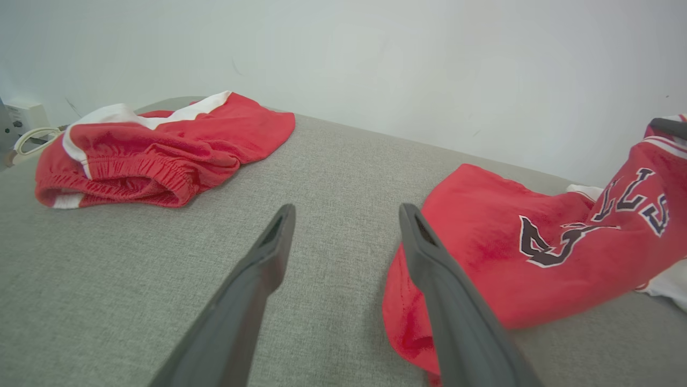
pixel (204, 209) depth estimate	0.209 m
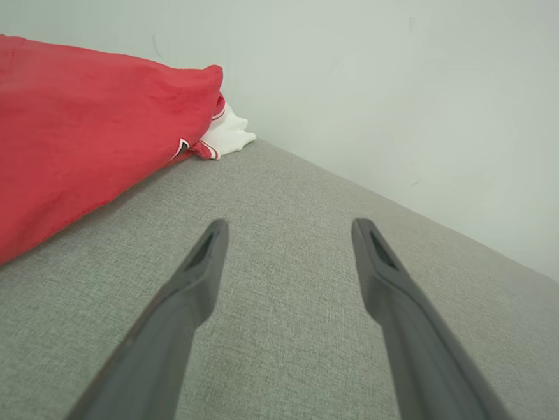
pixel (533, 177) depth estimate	0.592 m
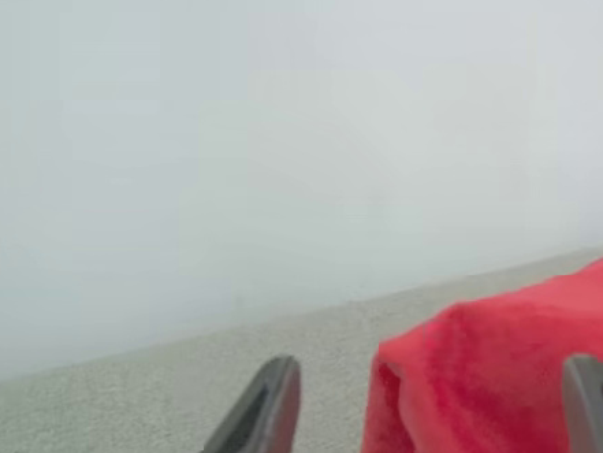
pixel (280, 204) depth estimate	0.499 m
